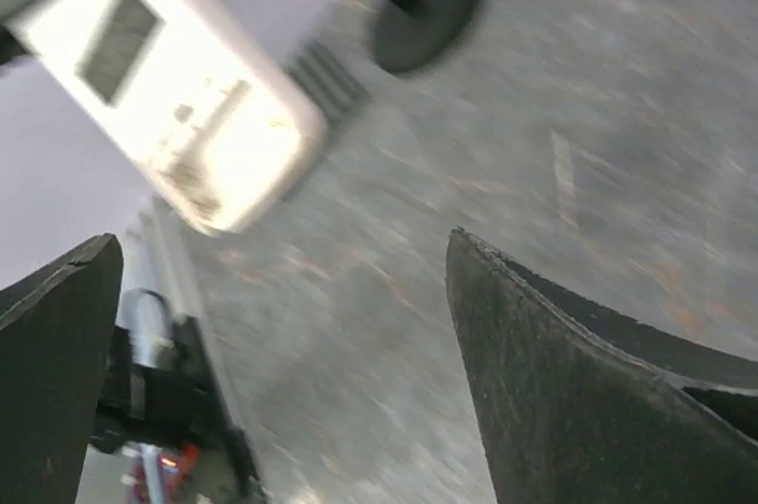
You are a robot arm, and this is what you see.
Q1. Is the black stand @ x=426, y=12 inside 90 cm of the manipulator's finger tips?
A1. Yes.

